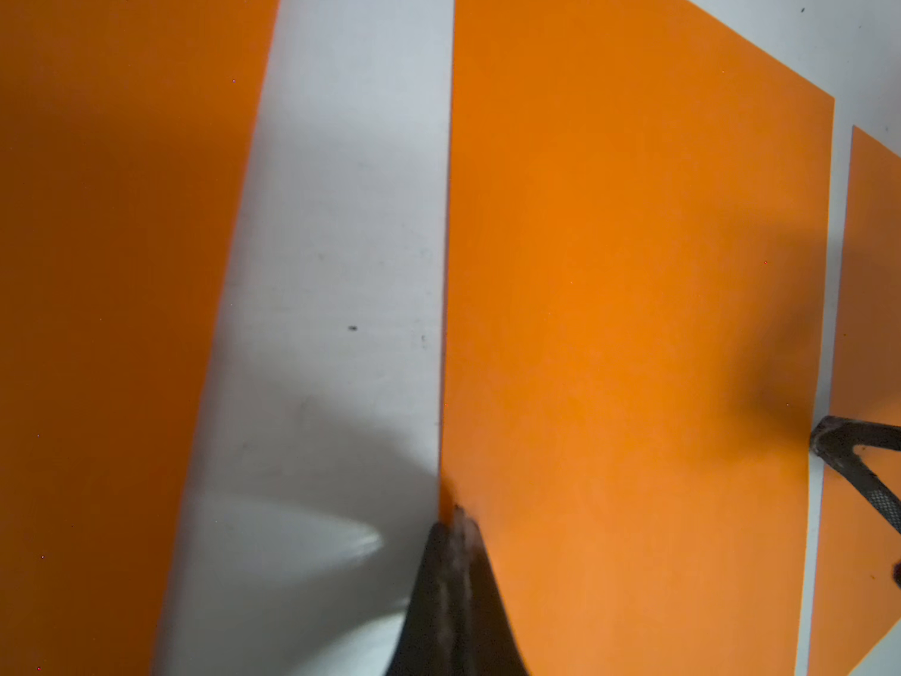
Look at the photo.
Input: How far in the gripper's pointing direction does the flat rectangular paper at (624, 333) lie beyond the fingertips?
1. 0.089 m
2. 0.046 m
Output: 2.
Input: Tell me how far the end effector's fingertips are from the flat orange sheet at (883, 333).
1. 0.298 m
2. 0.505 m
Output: 1.
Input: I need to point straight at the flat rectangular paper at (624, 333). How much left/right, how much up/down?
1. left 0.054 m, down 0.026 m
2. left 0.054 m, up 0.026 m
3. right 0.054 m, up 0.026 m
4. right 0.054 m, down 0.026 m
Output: 3.
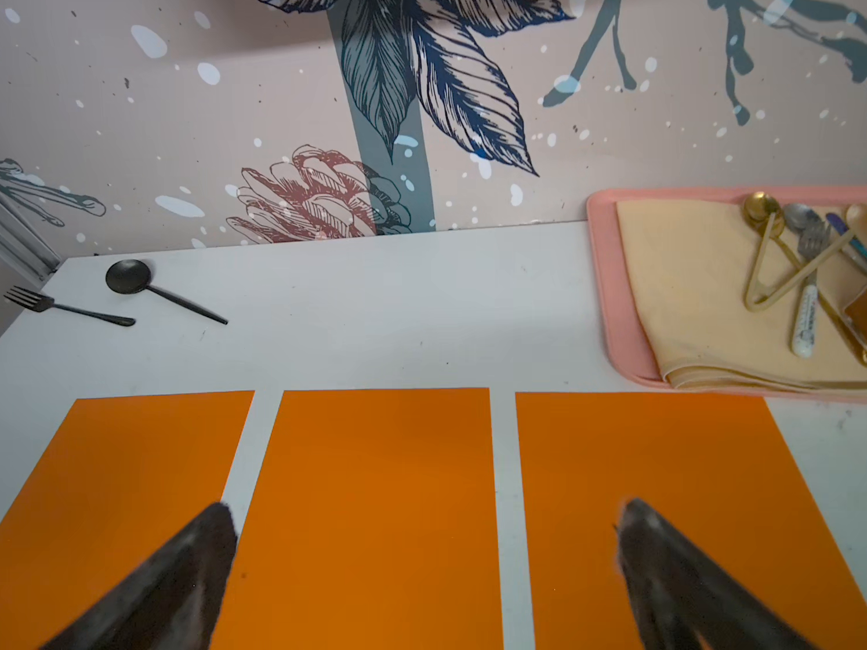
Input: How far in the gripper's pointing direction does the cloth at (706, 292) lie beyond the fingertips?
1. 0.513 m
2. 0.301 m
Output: 2.
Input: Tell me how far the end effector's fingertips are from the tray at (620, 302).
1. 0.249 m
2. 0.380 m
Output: 2.
